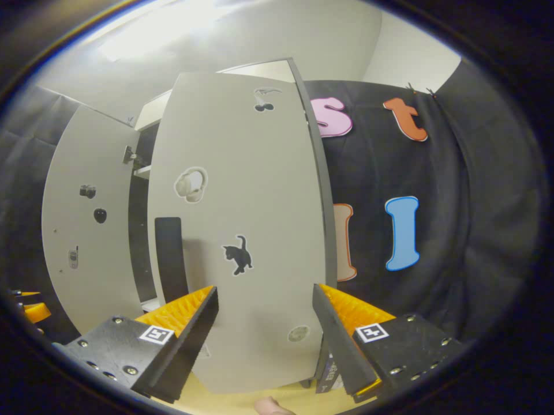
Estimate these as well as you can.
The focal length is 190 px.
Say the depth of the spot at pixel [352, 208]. Roughly 60.9 centimetres from the viewpoint.
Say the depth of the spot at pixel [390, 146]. Roughly 58.7 centimetres from the viewpoint.
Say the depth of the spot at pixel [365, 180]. Roughly 60.4 centimetres from the viewpoint.
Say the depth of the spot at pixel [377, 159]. Roughly 59.7 centimetres from the viewpoint.
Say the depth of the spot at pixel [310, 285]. Roughly 26.3 centimetres from the viewpoint.
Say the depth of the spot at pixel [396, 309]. Roughly 54.2 centimetres from the viewpoint.
